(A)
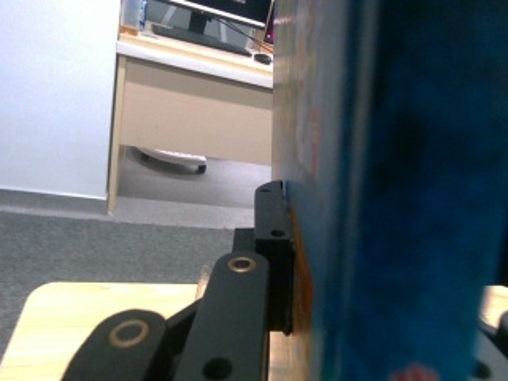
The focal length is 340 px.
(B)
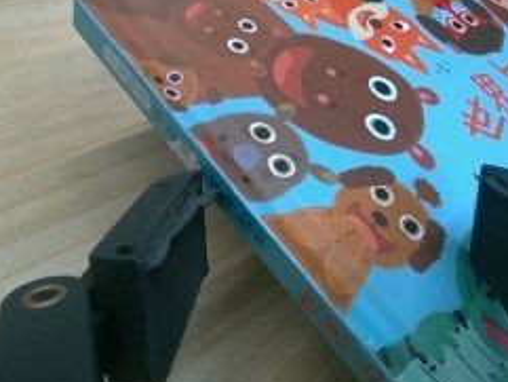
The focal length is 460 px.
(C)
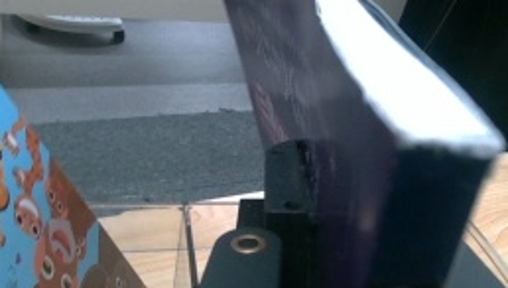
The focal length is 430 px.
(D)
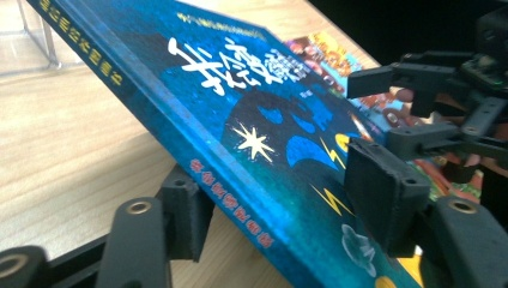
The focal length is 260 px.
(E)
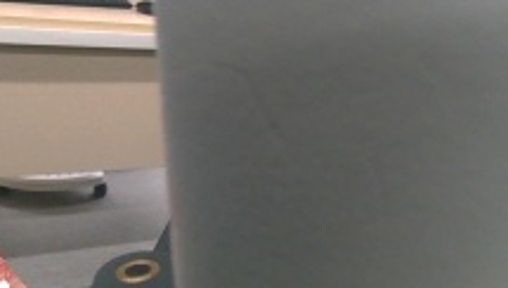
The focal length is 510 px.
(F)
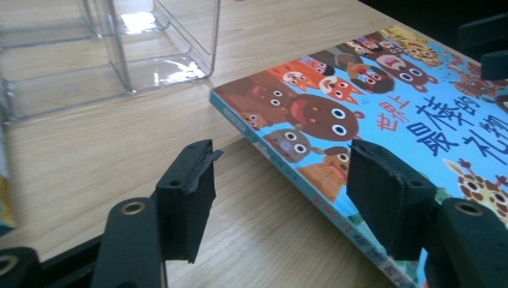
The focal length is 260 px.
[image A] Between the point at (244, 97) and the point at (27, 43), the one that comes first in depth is the point at (27, 43).
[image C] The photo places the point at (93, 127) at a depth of 1.37 m.
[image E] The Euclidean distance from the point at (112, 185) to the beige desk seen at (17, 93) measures 0.80 m.
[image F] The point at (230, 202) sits 0.17 m from the camera.
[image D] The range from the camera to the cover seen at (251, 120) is 0.10 m.
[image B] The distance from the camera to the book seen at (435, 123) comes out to 0.13 m.
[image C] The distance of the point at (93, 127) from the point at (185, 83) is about 0.44 m.
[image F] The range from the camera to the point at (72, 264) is 0.06 m.
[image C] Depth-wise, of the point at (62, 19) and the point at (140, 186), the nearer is the point at (140, 186).
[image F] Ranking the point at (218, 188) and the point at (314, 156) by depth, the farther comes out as the point at (218, 188).
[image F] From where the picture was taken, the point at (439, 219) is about 0.06 m away.
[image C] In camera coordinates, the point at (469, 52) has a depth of 1.47 m.
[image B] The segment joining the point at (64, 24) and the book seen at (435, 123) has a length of 0.14 m.
